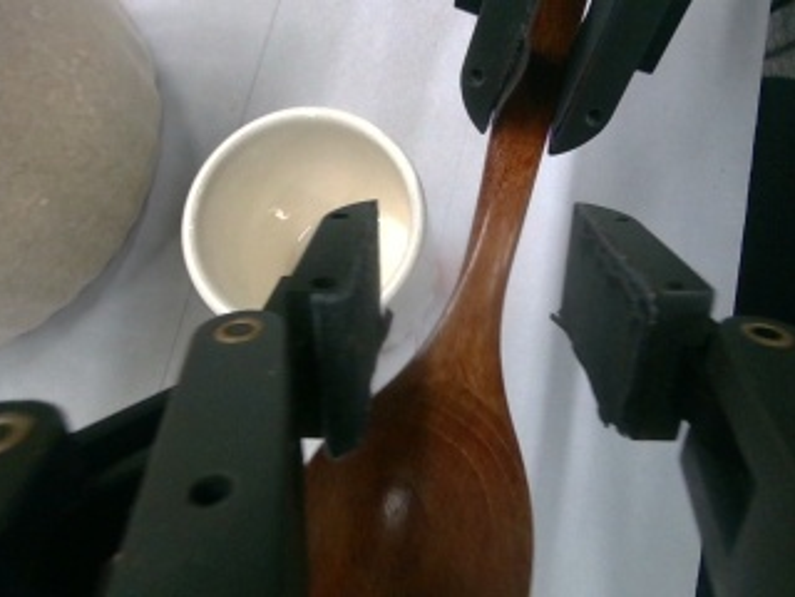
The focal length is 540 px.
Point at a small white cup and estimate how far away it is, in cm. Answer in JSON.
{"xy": [306, 160], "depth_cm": 15.8}
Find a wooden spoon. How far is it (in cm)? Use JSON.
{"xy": [416, 503], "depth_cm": 8.4}
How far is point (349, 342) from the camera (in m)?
0.078
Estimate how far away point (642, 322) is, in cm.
7.8
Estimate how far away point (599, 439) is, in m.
0.190
